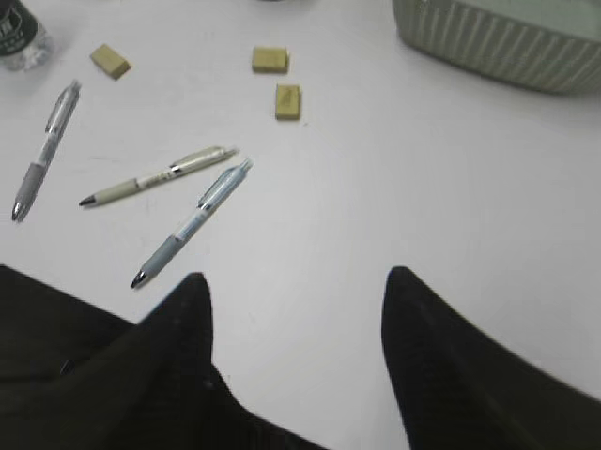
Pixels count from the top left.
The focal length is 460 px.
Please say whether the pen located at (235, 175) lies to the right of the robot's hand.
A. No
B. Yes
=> A
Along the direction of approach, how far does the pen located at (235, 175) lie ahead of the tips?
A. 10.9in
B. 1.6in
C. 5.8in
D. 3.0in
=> A
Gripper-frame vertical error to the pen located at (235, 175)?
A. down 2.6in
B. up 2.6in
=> A
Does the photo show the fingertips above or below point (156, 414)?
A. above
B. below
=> A
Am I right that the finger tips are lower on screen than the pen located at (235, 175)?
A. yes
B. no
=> A
